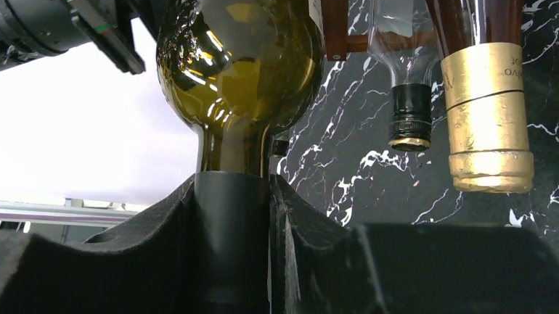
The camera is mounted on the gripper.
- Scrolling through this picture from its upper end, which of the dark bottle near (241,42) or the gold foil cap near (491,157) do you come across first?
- the dark bottle
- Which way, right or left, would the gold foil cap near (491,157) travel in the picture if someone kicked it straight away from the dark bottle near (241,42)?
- right
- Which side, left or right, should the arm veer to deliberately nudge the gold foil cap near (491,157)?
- right
